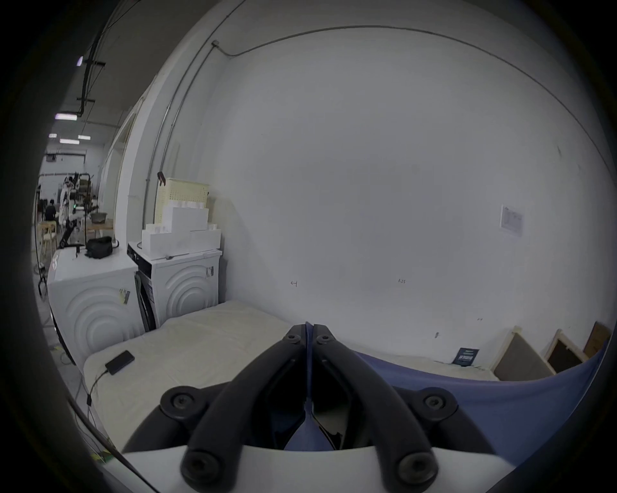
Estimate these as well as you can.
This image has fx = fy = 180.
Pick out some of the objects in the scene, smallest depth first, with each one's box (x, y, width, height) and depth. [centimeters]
white box: [141, 229, 80, 30], 79.6 cm
white box: [162, 205, 47, 29], 94.4 cm
white washing machine: [127, 241, 95, 89], 94.9 cm

